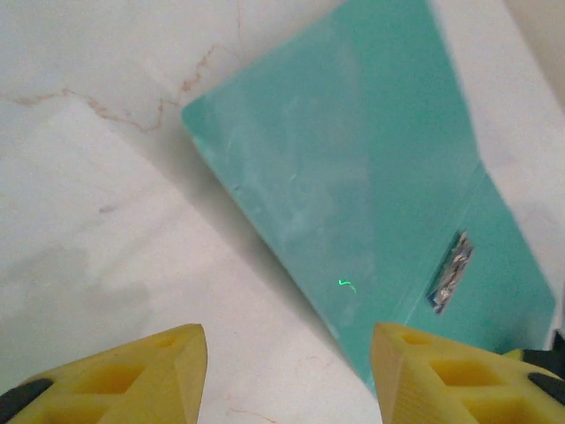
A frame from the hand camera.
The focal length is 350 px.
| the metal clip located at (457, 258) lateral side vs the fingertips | Right |
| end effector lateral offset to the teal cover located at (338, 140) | Right: 4.5 centimeters |
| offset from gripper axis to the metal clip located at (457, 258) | Right: 18.2 centimeters, down: 13.2 centimeters |
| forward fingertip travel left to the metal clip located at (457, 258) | 24.1 centimeters |
